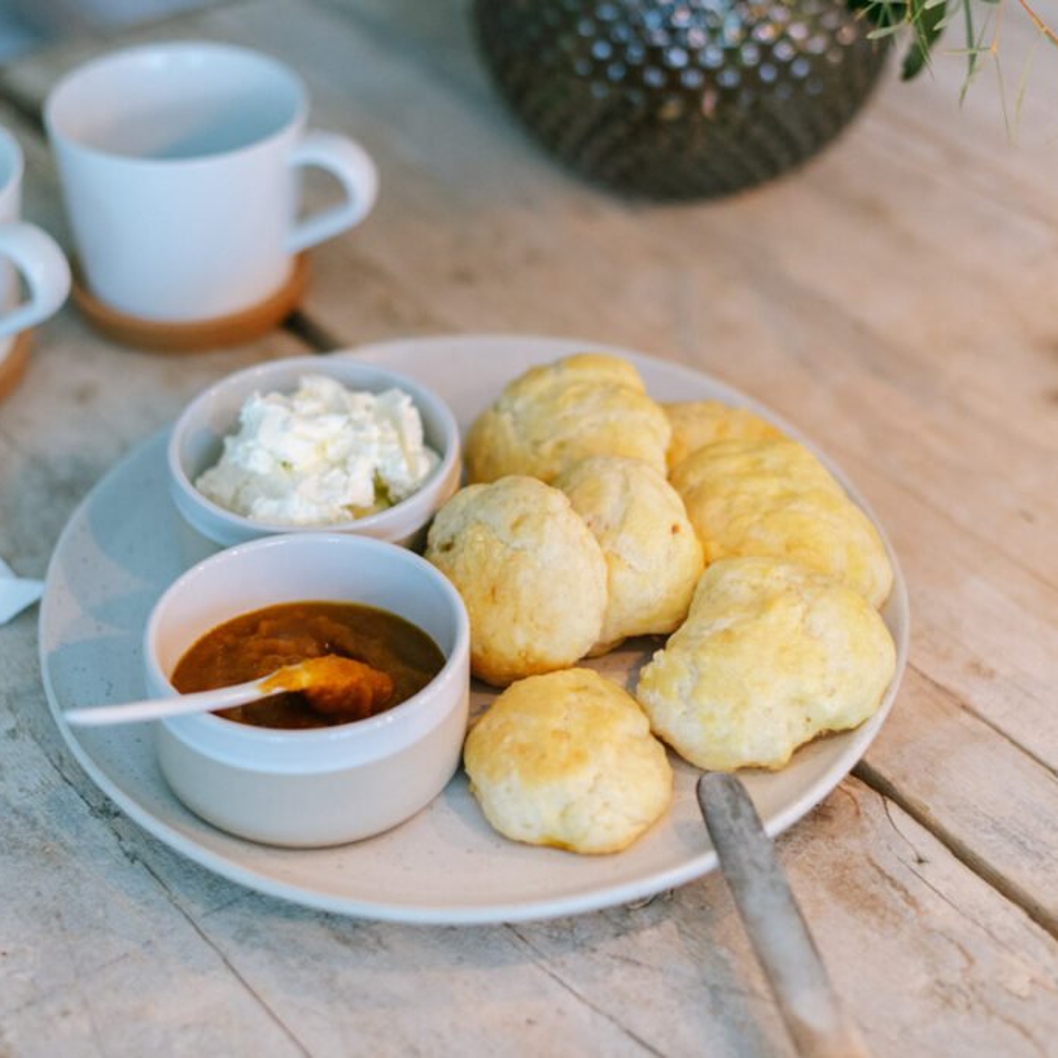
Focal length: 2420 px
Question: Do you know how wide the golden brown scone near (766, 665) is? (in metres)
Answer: 0.073

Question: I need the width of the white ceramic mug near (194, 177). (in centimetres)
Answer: 10.8

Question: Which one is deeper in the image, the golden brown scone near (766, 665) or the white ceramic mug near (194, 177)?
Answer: white ceramic mug

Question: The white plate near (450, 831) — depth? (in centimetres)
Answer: 70.0

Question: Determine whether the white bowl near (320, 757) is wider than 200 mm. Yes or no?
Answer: no

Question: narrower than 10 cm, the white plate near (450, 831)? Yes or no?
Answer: no

